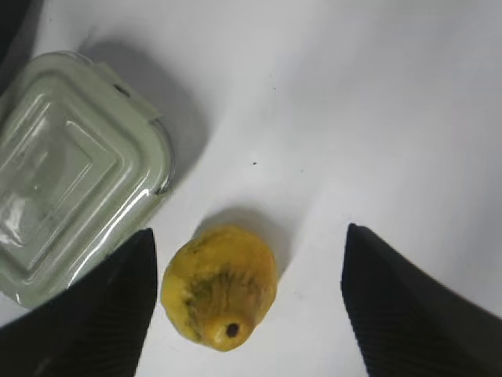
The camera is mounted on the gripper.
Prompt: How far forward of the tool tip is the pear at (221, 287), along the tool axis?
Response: 2.4in

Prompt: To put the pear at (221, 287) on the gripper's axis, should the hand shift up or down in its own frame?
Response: down

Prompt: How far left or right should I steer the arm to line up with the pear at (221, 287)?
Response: left: 0.5in

